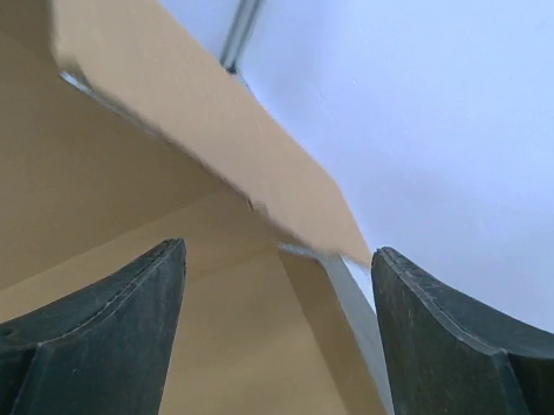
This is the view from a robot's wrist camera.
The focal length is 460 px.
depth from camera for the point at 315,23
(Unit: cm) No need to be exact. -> 65 cm
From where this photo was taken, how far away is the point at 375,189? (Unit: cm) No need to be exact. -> 63 cm
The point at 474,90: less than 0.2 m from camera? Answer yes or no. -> no
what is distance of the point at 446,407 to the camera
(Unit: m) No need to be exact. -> 0.08 m
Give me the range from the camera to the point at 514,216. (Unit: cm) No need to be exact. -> 48 cm
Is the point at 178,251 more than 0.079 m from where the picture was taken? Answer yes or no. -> yes
